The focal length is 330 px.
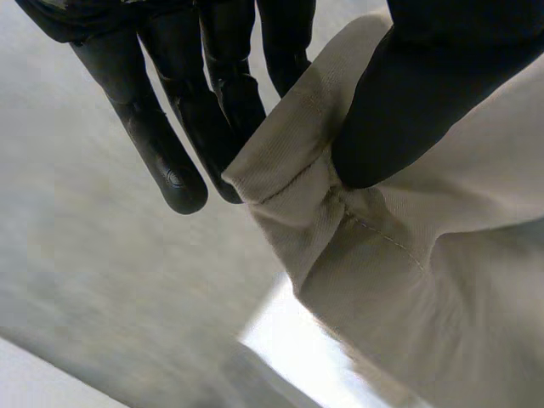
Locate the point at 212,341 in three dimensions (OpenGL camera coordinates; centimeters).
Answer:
(-12.7, -28.6, -70.6)

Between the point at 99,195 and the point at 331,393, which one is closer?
the point at 331,393

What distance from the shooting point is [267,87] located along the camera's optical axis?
726 mm

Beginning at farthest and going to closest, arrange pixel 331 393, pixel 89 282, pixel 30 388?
1. pixel 89 282
2. pixel 30 388
3. pixel 331 393

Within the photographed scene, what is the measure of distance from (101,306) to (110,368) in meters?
0.126

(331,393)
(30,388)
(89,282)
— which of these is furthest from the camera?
(89,282)

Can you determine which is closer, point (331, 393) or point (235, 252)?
point (331, 393)

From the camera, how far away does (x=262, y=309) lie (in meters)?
0.732

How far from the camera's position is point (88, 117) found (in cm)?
63.1

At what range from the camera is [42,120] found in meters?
0.609

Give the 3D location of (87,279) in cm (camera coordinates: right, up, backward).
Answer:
(-35.7, -13.9, -63.7)

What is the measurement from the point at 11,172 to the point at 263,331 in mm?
554

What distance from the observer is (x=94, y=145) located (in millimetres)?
635

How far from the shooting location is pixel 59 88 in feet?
2.023

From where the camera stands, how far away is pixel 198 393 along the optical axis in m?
0.699

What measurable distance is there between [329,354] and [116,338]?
43.7 centimetres

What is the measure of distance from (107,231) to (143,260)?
0.088 meters

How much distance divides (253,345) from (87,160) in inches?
19.02

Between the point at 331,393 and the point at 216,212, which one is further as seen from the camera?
the point at 216,212

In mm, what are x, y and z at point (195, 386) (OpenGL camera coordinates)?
(-162, -379, -699)

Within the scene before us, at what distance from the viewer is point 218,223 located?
0.704 m

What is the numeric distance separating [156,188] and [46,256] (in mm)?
236

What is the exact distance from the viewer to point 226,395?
1.994 ft
